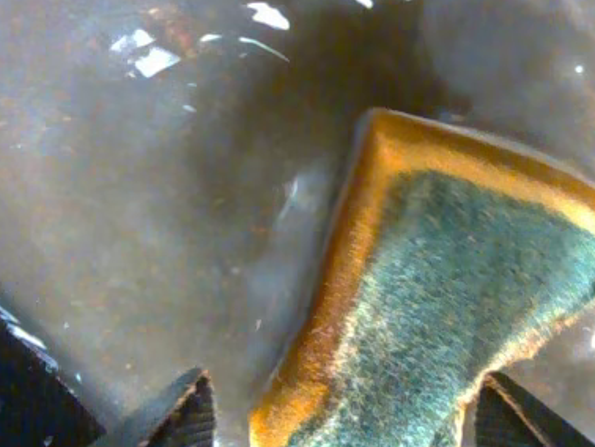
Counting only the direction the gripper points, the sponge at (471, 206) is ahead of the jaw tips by 0.4 inches.
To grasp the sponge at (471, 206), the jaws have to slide right.
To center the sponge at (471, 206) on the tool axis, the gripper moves 0.9 inches to the right and 1.3 inches up.
